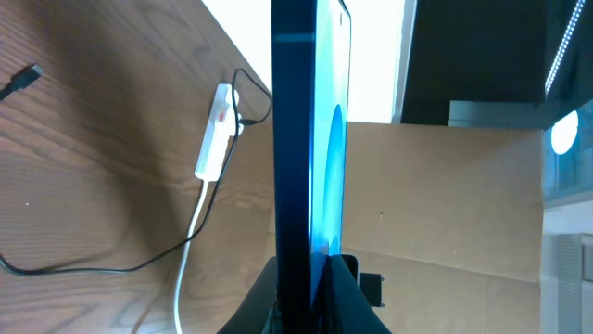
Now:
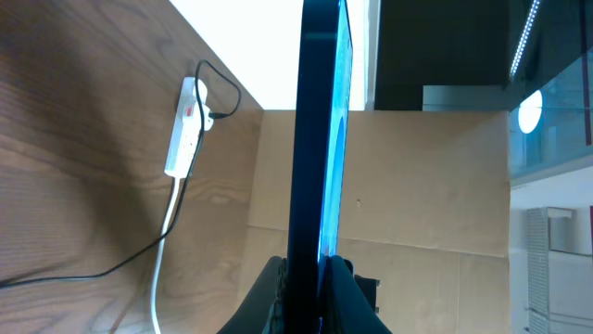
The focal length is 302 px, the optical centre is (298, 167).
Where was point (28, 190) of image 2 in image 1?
[74, 184]
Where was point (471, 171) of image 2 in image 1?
[500, 189]
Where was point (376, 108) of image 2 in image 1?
[403, 121]
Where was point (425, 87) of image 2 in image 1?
[452, 102]
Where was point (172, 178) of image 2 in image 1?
[201, 181]
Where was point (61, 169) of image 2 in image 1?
[103, 166]
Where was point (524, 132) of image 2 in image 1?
[557, 153]
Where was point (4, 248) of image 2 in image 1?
[50, 236]
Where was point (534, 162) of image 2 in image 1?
[567, 185]
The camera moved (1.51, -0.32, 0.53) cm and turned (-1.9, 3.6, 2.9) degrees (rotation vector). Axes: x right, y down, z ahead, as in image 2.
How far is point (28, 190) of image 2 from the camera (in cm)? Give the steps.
Same point in image 1: (74, 184)
Lens distortion: small
Without the rotation = (74, 184) rotated by (1.9, -3.6, -2.9) degrees = (45, 187)
Disparity in x = 45 - 28 = 17 px
Pixels from centre = 45 - 298 = -253 px
Depth = (focal length · move right - pixels from centre · move ahead) / disparity = (302 · 1.51 - (-253) · 0.53) / 17 = (456.02 - (-134.09)) / 17 = 590.11 / 17 = 34.7 cm
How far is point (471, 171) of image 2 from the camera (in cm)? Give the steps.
Same point in image 1: (500, 189)
Lens distortion: small
Without the rotation = (500, 189) rotated by (1.9, -3.6, -2.9) degrees = (474, 169)
Disparity in x = 474 - 471 = 3 px, too small to triangulate
Estimated depth ≈ 85.1 cm
